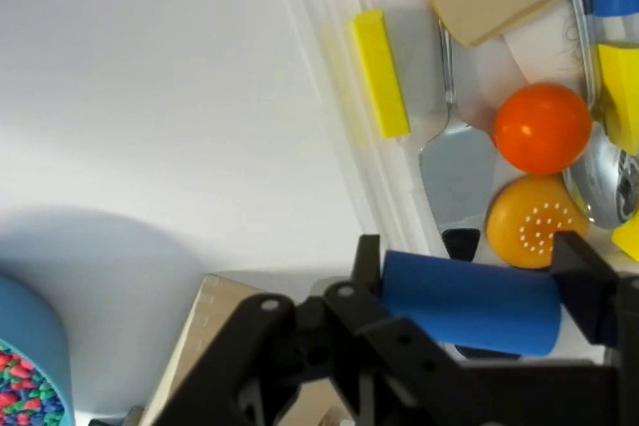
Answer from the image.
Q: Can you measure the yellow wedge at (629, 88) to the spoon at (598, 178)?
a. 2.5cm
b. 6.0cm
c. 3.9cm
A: b. 6.0cm
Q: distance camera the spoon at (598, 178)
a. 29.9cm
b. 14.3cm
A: a. 29.9cm
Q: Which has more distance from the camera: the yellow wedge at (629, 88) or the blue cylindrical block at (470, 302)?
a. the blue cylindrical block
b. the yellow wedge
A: b. the yellow wedge
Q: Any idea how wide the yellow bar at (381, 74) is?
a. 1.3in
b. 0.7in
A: b. 0.7in
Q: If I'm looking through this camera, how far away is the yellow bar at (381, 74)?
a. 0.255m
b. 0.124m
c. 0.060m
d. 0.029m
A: a. 0.255m
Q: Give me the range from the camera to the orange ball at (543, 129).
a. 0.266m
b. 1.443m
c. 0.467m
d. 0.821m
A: a. 0.266m
